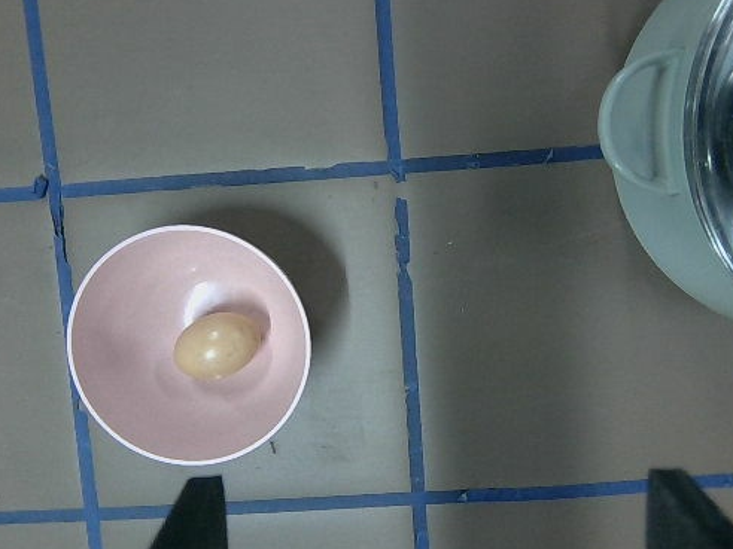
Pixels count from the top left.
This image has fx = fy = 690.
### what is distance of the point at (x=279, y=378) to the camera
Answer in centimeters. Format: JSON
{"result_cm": 46.8}

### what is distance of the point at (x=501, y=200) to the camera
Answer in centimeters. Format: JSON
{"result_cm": 46.9}

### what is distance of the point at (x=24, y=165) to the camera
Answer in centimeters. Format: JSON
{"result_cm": 48.3}

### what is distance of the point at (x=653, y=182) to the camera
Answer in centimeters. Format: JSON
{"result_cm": 34.1}

